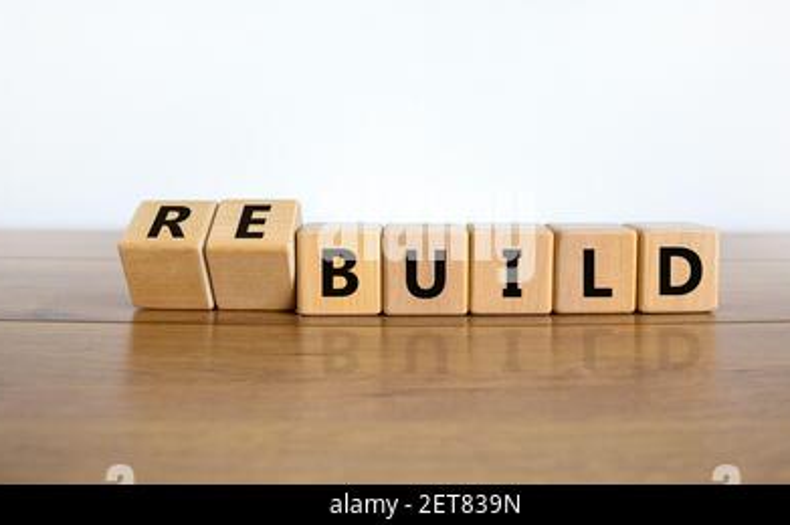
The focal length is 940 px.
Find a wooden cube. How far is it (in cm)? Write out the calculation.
Pixel: (168, 255)
Endpoints: (166, 307), (172, 200)
Apparent span = √((172 - 166)² + (307 - 200)²) = 107 px
Real span ≈ 3.2 cm
Depth = focal length × real span / apparent span = 940 × 3.2 / 107 = 28.1 cm
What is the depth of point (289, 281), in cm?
28.0
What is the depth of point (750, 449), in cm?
18.2
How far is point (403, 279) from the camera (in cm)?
27.7
